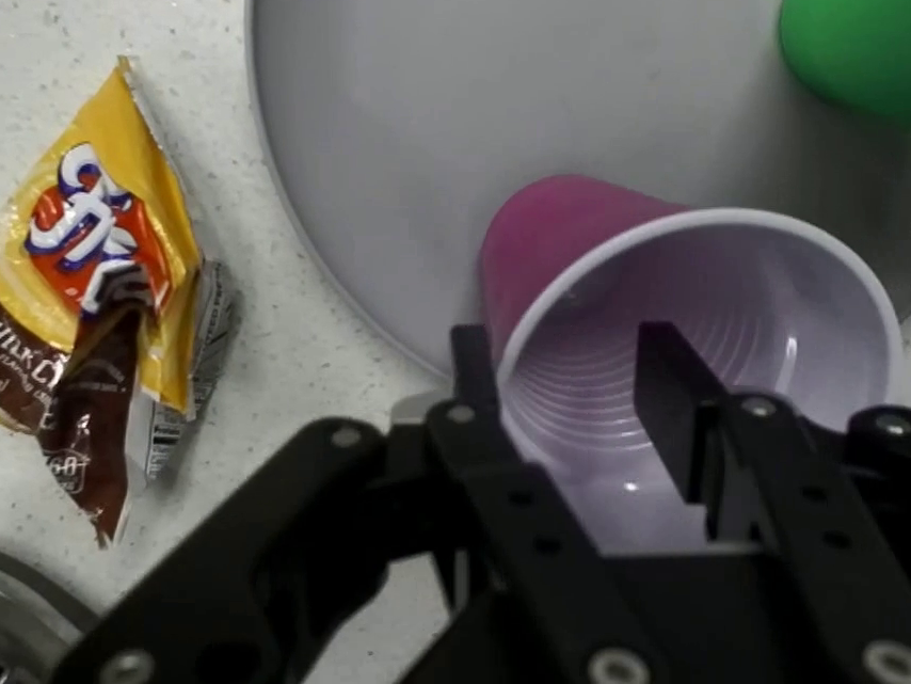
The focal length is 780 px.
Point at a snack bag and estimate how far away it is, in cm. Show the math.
Location: (65, 289)
Edge pixels: (5, 208), (213, 387)
Apparent size = sqrt((213 - 5)^2 + (387 - 208)^2) = 274 px
Real size: about 9.5 cm
Distance from the camera = focal length * real size / apparent size = 780 * 9.5 / 274 = 27.0 cm
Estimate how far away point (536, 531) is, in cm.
9.0
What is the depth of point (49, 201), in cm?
26.5
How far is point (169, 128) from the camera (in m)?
0.27
